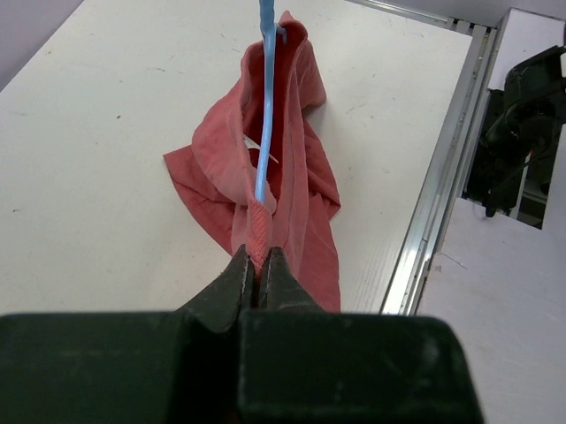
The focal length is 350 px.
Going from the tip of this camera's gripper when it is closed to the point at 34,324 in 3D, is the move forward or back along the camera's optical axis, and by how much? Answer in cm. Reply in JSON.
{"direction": "back", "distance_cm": 11.5}

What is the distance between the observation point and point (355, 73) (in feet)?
1.898

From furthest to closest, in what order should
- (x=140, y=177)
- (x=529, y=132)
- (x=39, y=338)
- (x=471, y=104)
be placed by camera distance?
1. (x=471, y=104)
2. (x=140, y=177)
3. (x=529, y=132)
4. (x=39, y=338)

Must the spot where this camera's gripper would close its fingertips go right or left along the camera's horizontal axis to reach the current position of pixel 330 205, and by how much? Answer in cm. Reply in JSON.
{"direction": "right", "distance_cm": 8.1}

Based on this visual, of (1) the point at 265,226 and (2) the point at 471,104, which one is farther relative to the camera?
(2) the point at 471,104

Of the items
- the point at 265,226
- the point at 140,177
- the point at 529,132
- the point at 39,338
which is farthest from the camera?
the point at 140,177

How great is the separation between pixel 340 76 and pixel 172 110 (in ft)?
0.934

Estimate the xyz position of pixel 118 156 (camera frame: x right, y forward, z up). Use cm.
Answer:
(-24.5, 53.4, 9.1)

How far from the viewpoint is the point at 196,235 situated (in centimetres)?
48.6

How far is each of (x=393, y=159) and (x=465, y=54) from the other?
0.252 m

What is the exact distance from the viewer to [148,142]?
54.2 cm

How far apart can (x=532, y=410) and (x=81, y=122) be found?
73.8 cm

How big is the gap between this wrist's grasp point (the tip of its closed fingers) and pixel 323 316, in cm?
11.6

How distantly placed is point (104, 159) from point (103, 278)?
187mm

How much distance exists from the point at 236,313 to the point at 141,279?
0.427 meters

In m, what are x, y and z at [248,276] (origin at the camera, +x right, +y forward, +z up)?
(-0.009, 0.108, -0.019)

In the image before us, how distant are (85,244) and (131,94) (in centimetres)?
26.1

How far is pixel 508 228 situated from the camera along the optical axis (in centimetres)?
47.8

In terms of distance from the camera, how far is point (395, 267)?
0.464 metres

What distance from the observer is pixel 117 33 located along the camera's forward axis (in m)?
0.627

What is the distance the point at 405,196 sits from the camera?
1.635ft

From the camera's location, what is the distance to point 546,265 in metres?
0.459

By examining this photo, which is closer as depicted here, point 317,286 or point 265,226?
point 265,226

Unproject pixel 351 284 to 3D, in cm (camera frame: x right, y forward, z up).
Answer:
(9.9, 45.6, -9.1)

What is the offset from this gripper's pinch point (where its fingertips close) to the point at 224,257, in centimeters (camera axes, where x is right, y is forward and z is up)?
(-6.6, 32.4, -4.1)

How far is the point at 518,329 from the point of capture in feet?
1.412

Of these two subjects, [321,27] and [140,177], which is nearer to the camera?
[140,177]
